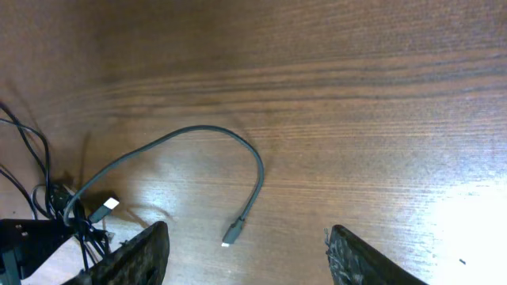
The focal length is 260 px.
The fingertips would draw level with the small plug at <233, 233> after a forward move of 12.8 centimetres.
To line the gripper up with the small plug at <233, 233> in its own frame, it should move 1.9 centimetres to the left and 12.3 centimetres down.
